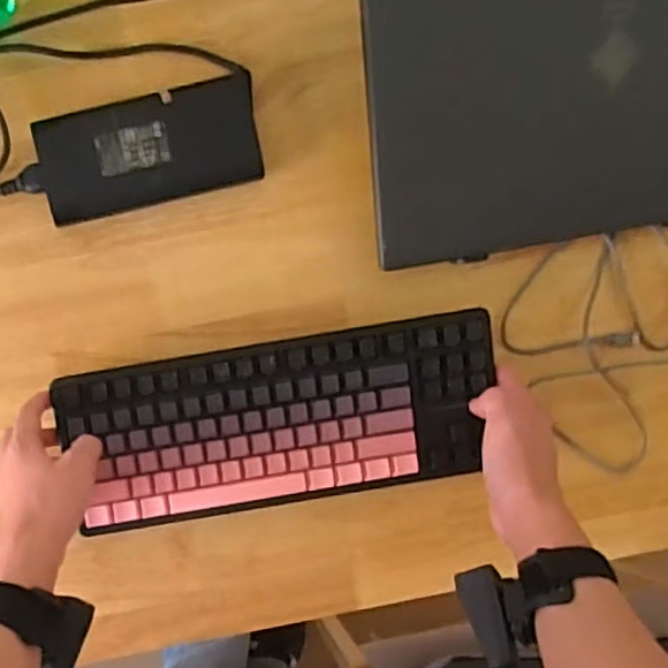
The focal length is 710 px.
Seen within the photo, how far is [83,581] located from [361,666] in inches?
19.90

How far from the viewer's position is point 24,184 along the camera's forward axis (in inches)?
23.19

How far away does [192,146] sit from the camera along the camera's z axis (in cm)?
61.4

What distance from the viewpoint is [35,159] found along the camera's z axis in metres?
0.589

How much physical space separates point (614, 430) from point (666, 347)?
8.1 cm

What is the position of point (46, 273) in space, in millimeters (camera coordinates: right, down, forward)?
(-246, -52, 593)

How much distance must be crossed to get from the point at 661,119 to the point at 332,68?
26.7cm

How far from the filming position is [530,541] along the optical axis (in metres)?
0.484

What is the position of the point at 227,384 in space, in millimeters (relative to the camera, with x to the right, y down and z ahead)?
(-86, 41, 567)

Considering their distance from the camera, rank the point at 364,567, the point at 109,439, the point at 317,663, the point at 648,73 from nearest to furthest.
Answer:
the point at 109,439 < the point at 364,567 < the point at 648,73 < the point at 317,663

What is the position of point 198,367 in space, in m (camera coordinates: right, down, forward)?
(-0.109, 0.028, 0.562)

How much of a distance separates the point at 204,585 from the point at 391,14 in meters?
0.540

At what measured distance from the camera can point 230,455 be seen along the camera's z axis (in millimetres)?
571

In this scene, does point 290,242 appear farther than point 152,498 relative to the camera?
Yes

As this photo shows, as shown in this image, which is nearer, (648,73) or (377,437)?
(377,437)

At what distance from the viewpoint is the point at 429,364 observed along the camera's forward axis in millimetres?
602

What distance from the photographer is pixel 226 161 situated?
62.2 cm

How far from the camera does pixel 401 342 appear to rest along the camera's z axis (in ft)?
1.970

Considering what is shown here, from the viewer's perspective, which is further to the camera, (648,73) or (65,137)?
(648,73)

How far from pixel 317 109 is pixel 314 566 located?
1.283 ft

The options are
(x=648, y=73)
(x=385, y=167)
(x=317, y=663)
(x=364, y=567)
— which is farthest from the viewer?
(x=317, y=663)

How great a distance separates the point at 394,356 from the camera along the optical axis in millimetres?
598

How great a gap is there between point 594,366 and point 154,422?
1.194 feet
